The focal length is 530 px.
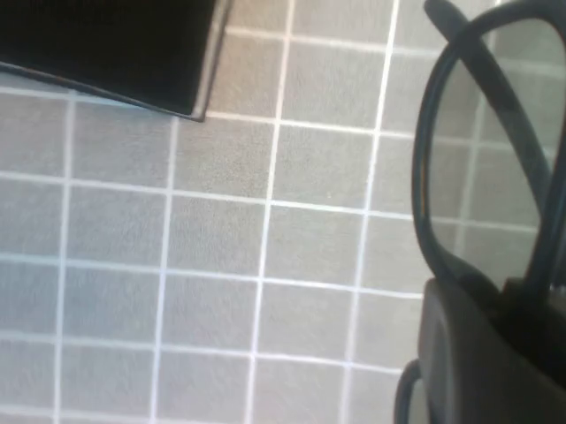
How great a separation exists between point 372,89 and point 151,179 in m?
0.115

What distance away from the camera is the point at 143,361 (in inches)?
10.90

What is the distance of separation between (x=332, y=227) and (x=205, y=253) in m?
0.065

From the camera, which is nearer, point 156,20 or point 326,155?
point 156,20

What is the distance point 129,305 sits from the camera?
0.271 meters

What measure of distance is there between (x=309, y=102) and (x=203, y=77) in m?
0.056

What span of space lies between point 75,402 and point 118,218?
0.327 feet

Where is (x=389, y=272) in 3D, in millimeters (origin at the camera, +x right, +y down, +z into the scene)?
(55, 25, 272)

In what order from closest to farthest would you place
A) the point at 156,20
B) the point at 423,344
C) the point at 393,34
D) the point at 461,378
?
the point at 461,378
the point at 423,344
the point at 156,20
the point at 393,34

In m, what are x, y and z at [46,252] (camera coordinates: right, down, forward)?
(-0.115, 0.014, 0.265)

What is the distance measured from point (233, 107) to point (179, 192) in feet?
0.161

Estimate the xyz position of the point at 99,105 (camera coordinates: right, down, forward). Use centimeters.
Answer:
(-8.6, -5.6, 25.6)

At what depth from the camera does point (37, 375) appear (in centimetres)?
27.6

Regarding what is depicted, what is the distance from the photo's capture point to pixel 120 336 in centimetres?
27.4

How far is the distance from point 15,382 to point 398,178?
22.0 cm

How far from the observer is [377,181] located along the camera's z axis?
0.869 ft

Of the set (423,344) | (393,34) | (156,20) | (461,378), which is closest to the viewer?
(461,378)

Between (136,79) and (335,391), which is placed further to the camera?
(335,391)

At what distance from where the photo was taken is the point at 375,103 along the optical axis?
26.0 cm

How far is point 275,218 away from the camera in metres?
0.266

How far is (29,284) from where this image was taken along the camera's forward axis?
0.878 feet

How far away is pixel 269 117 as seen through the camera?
0.259m
